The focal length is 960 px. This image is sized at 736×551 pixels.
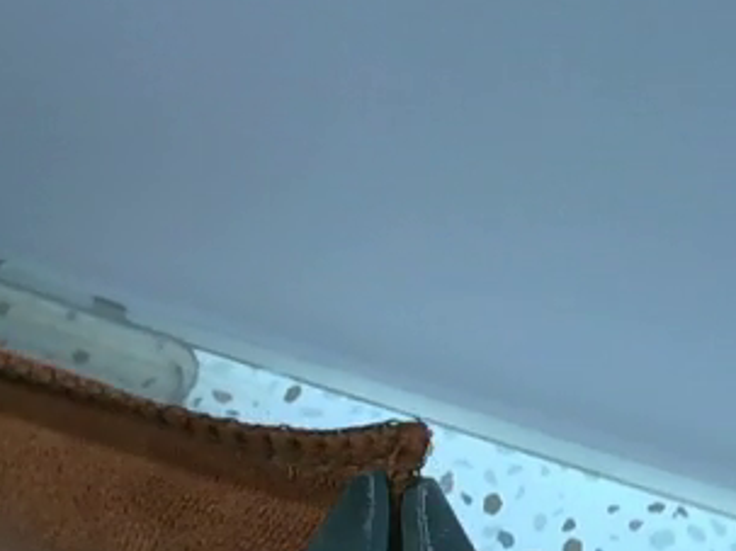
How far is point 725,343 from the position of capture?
2.091 feet

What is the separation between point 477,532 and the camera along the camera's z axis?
2.312 ft

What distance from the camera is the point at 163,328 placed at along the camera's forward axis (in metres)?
0.913

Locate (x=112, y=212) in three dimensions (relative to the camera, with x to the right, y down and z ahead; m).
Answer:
(-0.226, -0.055, 0.870)

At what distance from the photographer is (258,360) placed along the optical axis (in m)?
0.867

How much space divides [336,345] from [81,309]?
25.8cm

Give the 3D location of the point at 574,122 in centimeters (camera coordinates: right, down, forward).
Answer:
(12.4, -9.1, 58.2)

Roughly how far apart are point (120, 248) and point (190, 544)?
76.3 centimetres

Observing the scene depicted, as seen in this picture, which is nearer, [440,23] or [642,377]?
[440,23]

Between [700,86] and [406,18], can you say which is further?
[406,18]

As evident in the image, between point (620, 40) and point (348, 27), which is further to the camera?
point (348, 27)

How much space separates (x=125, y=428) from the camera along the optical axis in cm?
17.8

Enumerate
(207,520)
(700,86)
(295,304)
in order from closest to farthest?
(207,520) → (700,86) → (295,304)

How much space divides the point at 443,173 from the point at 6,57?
380 millimetres

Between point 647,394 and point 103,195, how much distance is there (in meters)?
0.494

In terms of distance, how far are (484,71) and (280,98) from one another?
0.526 ft

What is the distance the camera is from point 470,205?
664 mm

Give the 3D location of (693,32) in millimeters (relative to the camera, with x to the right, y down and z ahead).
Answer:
(171, -127, 511)

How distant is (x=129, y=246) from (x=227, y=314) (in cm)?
10.8

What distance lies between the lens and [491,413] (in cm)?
79.5

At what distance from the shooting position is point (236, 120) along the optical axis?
718 mm

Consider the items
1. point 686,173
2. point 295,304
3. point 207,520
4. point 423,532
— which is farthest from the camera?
point 295,304

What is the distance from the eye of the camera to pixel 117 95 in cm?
76.1
